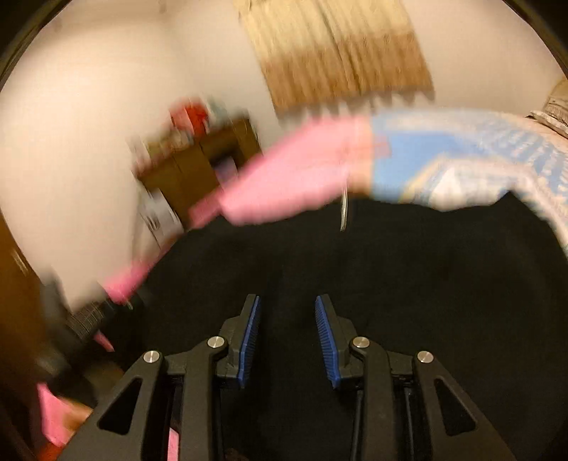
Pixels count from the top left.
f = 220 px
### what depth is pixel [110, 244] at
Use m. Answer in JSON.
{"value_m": 1.27}

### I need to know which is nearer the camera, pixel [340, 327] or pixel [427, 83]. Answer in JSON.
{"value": "pixel [340, 327]"}

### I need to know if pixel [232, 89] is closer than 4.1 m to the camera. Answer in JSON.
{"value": true}

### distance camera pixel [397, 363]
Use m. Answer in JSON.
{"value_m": 0.06}

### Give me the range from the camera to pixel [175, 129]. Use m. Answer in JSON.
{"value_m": 1.51}

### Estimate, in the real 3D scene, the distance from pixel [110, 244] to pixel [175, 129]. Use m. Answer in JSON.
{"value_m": 1.09}

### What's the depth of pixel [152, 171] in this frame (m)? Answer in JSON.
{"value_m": 1.32}

